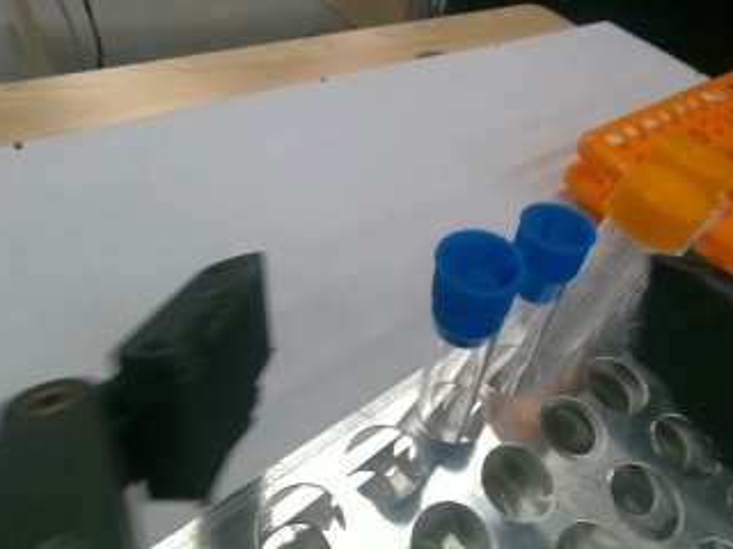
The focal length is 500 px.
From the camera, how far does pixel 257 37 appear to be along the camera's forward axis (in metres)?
1.835

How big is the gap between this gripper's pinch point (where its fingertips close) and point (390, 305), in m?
0.133

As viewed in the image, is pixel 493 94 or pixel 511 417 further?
pixel 493 94

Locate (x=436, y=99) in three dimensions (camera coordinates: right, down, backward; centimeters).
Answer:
(5.5, -13.7, -38.5)

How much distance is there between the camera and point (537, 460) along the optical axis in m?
0.122

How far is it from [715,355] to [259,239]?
0.722ft

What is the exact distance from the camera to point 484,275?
7.7cm

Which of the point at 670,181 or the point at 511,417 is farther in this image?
the point at 511,417

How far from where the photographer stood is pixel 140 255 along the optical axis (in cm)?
24.6

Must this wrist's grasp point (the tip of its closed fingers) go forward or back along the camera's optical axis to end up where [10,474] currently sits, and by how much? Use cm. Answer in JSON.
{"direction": "back", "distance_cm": 5.9}

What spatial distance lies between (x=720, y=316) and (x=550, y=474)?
0.064 metres

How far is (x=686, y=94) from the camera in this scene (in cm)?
34.8

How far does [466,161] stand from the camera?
0.336m

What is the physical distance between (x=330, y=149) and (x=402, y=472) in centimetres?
24.4

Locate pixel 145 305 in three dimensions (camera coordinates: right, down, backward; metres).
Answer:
(-0.097, 0.014, -0.227)

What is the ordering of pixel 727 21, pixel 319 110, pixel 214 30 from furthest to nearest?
pixel 214 30 → pixel 727 21 → pixel 319 110

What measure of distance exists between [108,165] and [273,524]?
9.60 inches

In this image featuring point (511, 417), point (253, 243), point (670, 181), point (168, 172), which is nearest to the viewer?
point (670, 181)

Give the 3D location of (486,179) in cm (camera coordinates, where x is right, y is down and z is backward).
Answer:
(8.0, -6.3, -32.5)

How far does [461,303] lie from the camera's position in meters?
0.072

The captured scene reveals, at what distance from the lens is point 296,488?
0.369 feet

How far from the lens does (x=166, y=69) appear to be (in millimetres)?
399

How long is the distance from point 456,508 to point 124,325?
166mm

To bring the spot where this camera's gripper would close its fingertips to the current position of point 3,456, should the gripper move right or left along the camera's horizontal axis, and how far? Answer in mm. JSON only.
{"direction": "left", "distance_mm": 57}

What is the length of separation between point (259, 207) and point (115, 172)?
0.081m

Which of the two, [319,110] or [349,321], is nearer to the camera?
[349,321]

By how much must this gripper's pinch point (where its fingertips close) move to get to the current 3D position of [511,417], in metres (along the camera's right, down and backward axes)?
(0.021, 0.031, -0.017)
